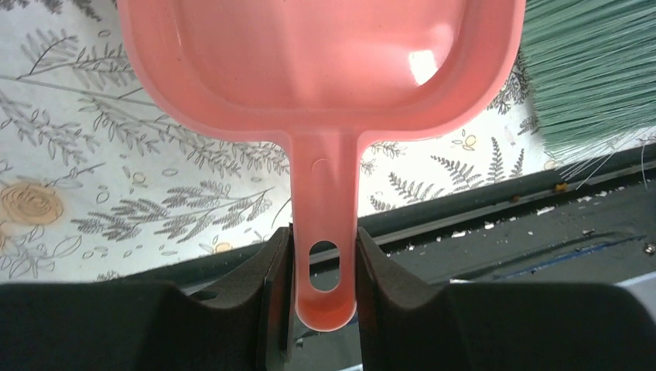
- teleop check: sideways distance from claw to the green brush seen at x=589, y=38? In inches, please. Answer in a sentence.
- Laterally, the green brush seen at x=589, y=38 lies away from the gripper tips by 6.2 in to the right.
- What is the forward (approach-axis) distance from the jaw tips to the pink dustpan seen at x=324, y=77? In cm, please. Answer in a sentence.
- To be level with the pink dustpan seen at x=324, y=77, the gripper must still advance 5.1 cm.
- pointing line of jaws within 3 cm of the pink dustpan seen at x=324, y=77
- no
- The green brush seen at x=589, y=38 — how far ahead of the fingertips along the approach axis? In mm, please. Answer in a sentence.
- The along-axis distance from the fingertips to the green brush seen at x=589, y=38 works out to 115 mm.
